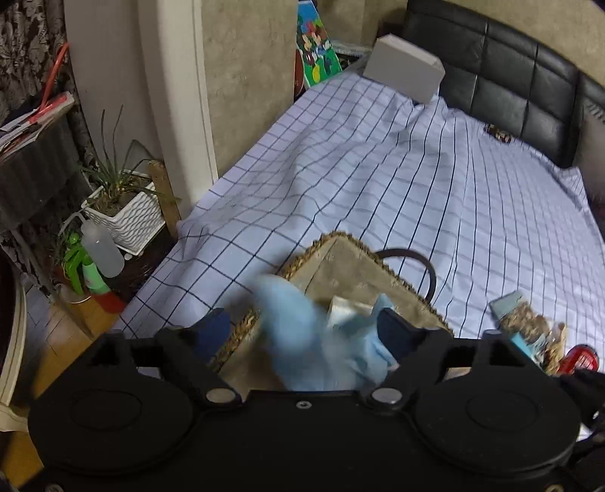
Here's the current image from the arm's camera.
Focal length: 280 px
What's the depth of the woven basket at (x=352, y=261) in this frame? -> I'd estimate 26.2 centimeters.
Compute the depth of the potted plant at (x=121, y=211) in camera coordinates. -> It's roughly 41.9 centimeters from the lens.
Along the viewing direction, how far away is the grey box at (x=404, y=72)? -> Looks like 58.8 centimeters.
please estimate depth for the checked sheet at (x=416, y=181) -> 44.6 centimeters, roughly.
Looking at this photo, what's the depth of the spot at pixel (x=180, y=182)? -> About 43.7 centimeters from the camera.
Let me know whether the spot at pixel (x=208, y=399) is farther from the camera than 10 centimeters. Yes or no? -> no
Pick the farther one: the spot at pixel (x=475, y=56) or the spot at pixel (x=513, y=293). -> The spot at pixel (x=475, y=56) is deeper.
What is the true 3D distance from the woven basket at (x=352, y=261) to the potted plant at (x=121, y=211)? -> Just about 40.6 centimeters.
